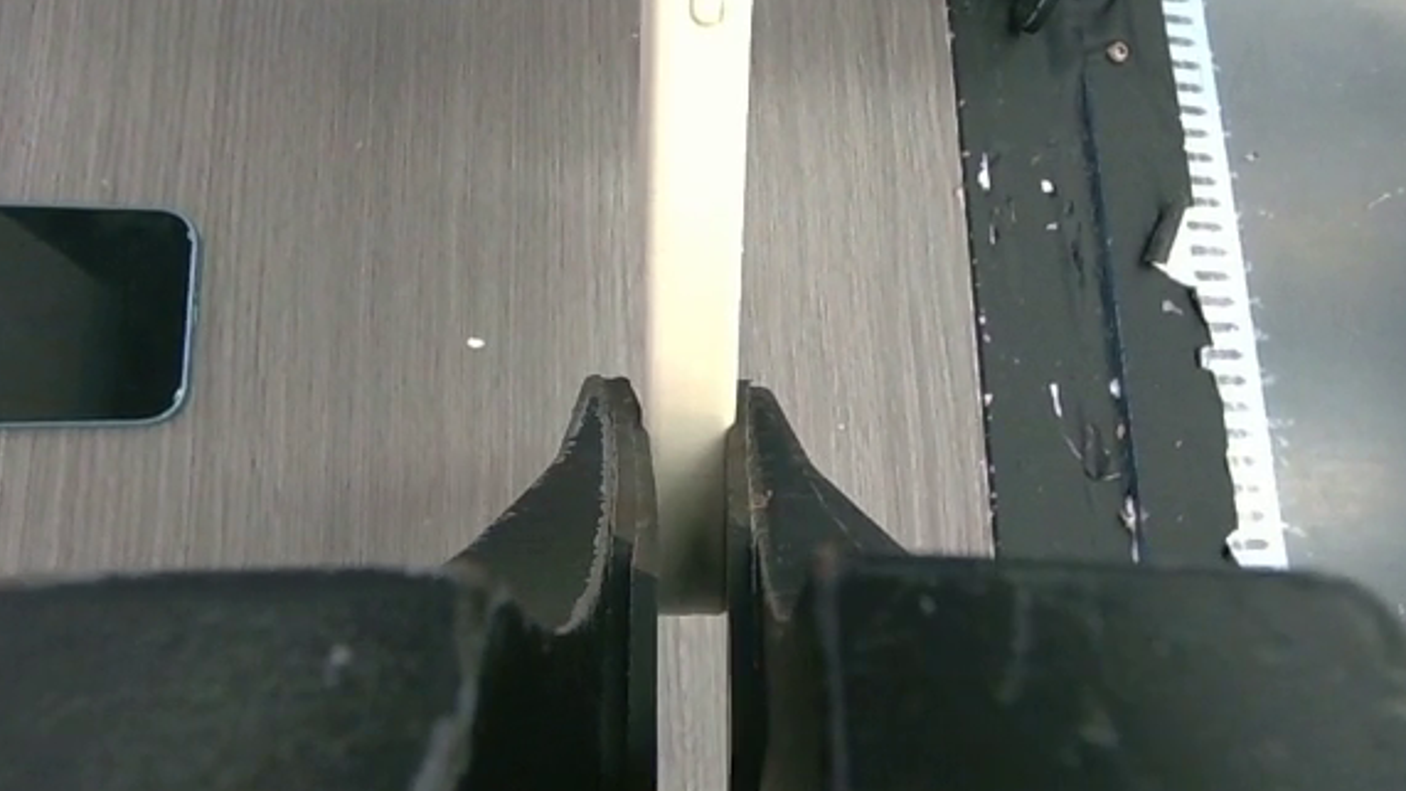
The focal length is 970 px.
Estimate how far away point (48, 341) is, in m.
0.30
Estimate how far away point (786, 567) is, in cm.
7.8
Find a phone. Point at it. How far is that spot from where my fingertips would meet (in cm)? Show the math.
Where the fingertips would meet: at (689, 404), depth: about 14.9 cm
Phone: at (55, 306), depth: about 30.1 cm
Ahead = object depth - fingertip depth = 30.1 - 14.9 = 15.2 cm
Right of the fingertips: about -20.3 cm
Down from the fingertips: about -1.2 cm
Distance = sqrt(ahead^2 + right^2 + down^2) = sqrt(15.2^2 + (-20.3)^2 + (-1.2)^2) = 25.4 cm
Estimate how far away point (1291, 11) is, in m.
0.45
